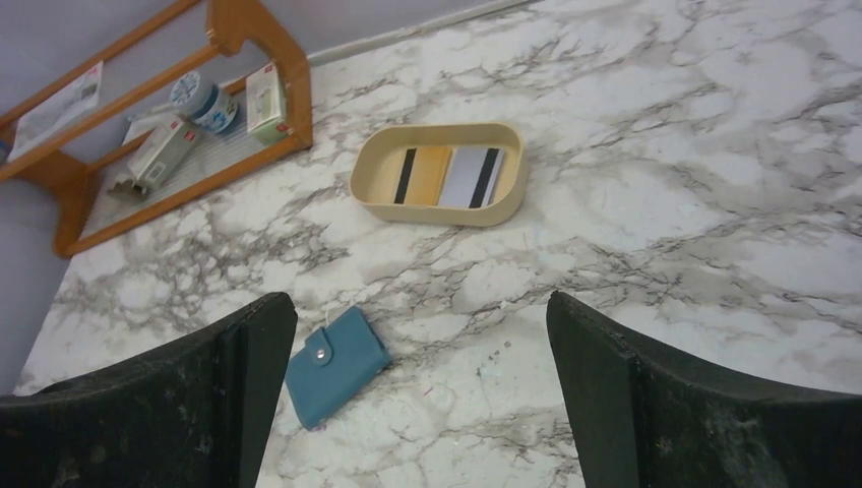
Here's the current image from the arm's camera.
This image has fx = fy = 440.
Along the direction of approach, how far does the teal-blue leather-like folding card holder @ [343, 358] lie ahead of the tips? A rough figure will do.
roughly 0.11 m

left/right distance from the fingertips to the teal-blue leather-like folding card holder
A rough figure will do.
left 0.08 m

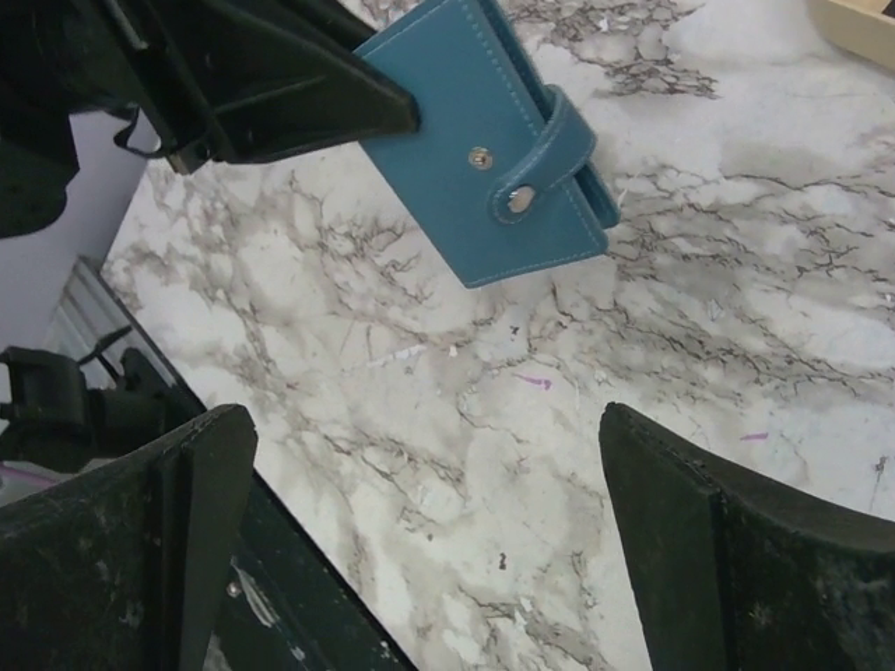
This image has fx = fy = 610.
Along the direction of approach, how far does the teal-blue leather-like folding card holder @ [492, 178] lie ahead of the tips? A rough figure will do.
roughly 0.10 m

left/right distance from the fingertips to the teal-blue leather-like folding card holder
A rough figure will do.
right 0.02 m

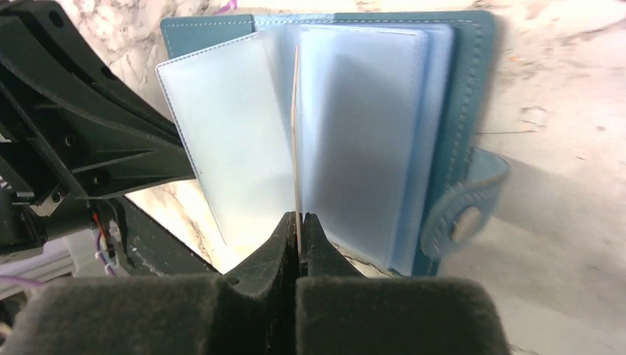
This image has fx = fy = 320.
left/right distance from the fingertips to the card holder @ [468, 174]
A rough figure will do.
right 0.06 m

